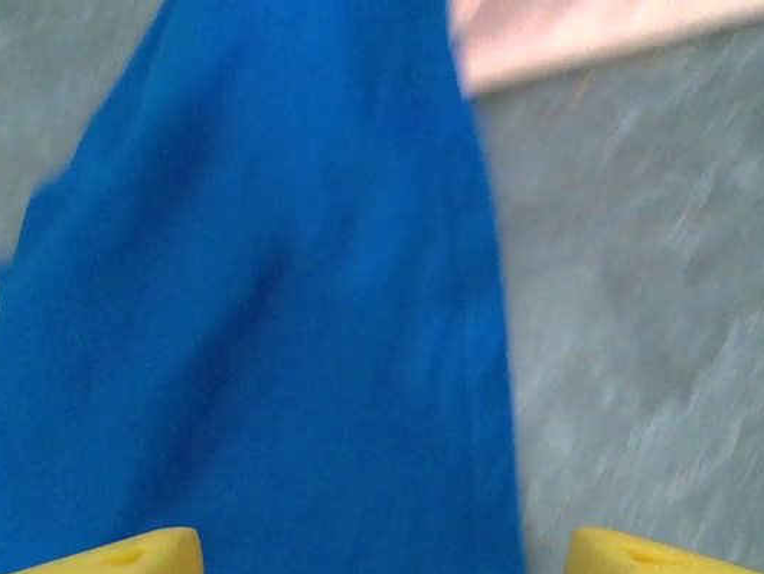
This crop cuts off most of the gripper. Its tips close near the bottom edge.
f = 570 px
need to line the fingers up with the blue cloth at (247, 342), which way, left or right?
left
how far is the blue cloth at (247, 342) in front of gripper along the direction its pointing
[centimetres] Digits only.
13.9
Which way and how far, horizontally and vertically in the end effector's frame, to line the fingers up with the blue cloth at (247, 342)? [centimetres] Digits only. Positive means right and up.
-5.6, -2.9
